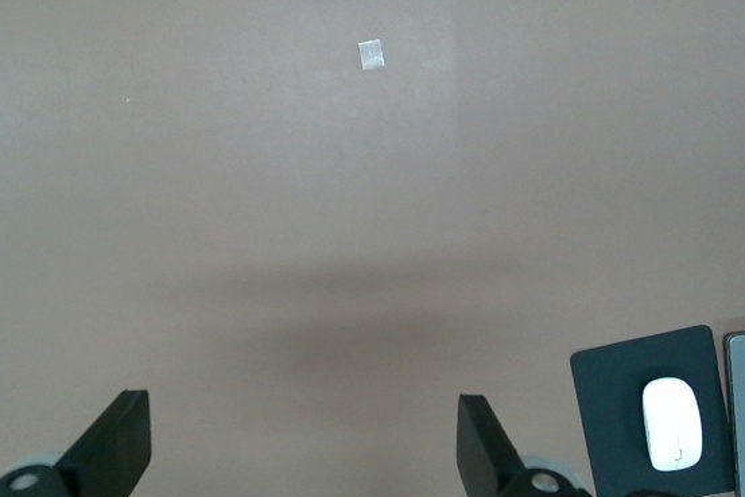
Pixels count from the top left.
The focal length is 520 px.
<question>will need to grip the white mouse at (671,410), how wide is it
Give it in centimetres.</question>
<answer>Around 5.9 cm.</answer>
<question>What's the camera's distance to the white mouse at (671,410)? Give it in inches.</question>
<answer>Around 22.9 in.</answer>
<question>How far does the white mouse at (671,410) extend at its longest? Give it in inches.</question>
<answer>Around 4.3 in.</answer>
